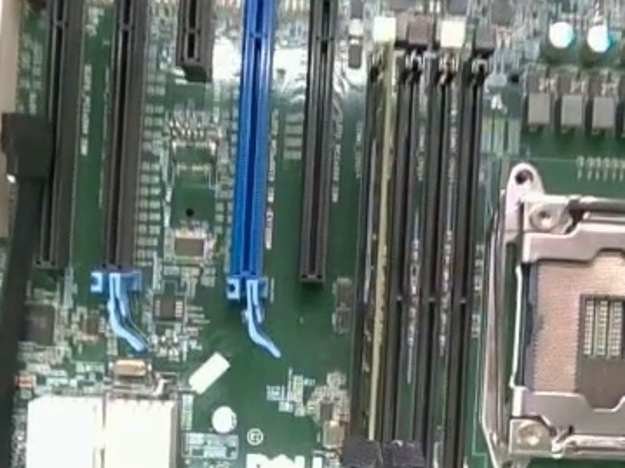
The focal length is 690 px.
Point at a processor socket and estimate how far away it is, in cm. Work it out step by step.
Location: (599, 284)
Edge pixels: (597, 458), (607, 201)
Apparent size = √((607 − 597)² + (458 − 201)²) = 257 px
Real size ≈ 8.3 cm
Distance = focal length × real size ÷ apparent size = 690 × 8.3 ÷ 257 = 22.3 cm
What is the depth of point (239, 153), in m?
0.213
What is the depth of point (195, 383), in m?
0.220
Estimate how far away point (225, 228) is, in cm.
22.1
